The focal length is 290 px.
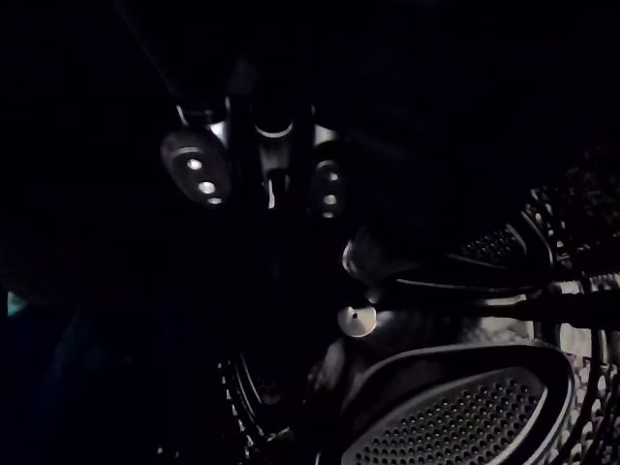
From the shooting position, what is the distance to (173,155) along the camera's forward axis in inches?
3.01

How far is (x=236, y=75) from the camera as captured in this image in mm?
111

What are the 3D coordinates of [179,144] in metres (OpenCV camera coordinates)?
(-0.039, -0.027, 0.083)

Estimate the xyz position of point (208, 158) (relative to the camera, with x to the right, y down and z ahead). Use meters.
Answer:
(-0.029, -0.022, 0.078)

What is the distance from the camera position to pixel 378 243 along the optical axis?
0.100 meters

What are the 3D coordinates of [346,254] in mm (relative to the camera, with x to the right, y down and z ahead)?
(11, 5, 111)

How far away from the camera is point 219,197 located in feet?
0.279

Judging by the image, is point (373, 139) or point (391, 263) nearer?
point (373, 139)

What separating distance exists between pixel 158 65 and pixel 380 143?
1.94 inches

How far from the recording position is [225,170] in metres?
0.080

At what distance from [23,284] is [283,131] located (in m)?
0.096

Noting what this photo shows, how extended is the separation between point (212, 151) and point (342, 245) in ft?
0.181

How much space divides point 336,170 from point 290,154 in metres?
0.013

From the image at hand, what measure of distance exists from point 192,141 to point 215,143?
0.011 metres

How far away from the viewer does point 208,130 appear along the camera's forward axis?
113 mm

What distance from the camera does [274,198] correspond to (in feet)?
0.297

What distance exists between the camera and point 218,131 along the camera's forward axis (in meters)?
0.118

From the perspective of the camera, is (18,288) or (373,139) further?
(18,288)

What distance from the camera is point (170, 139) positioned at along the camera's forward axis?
0.261ft
